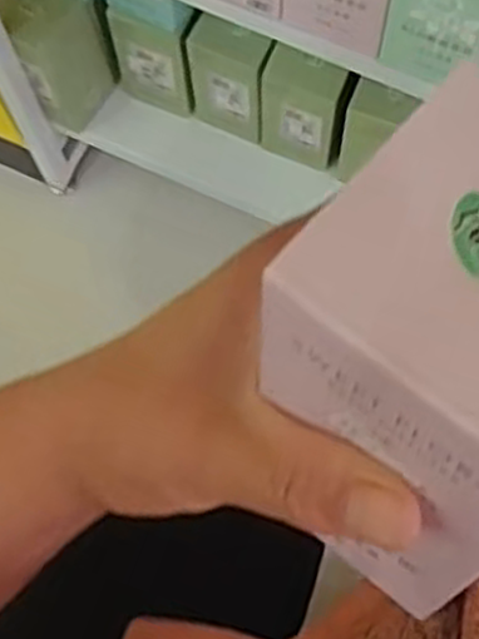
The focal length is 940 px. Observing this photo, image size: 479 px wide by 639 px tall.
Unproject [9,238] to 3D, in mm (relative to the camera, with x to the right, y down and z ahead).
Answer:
(-254, -91, 1067)

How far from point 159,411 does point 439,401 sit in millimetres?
83

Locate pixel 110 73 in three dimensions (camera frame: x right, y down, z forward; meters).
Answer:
(-0.117, -0.225, 0.862)

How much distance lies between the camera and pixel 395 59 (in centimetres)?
53.1

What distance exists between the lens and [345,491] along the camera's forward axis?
0.632 feet

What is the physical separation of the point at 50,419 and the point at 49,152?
0.681m

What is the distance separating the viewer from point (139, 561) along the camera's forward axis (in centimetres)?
47.7

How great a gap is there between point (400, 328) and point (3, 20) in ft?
2.250

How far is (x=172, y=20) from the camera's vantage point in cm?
74.2

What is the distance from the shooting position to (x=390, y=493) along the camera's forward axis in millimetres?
190

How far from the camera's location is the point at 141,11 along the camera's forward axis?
2.421ft

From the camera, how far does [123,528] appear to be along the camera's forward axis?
0.473 metres

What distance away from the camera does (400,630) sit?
27.6 centimetres

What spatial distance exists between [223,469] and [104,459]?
3.5 centimetres

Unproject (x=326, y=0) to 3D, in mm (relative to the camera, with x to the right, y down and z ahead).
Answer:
(49, -178, 515)

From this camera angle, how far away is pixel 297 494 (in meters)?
0.200
